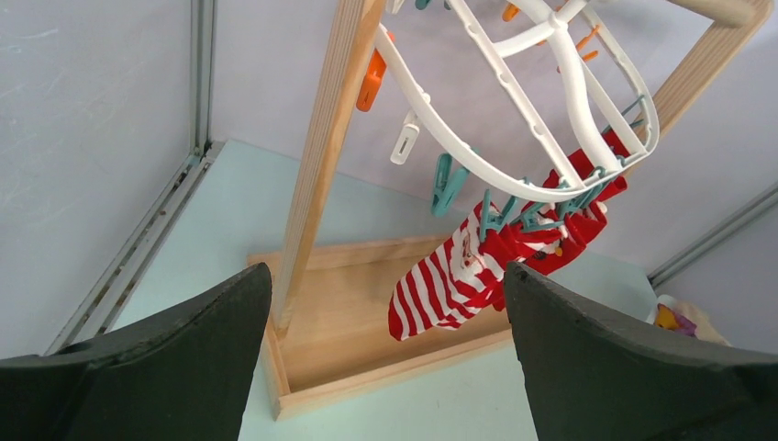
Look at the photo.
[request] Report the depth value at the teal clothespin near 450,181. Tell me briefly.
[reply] I'd estimate 35.8 cm.
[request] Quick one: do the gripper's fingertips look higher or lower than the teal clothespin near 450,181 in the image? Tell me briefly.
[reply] In the image, the gripper's fingertips appear lower than the teal clothespin near 450,181.
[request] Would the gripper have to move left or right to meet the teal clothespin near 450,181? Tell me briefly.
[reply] Right!
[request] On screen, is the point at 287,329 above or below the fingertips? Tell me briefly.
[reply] In the picture, the point at 287,329 is below the fingertips.
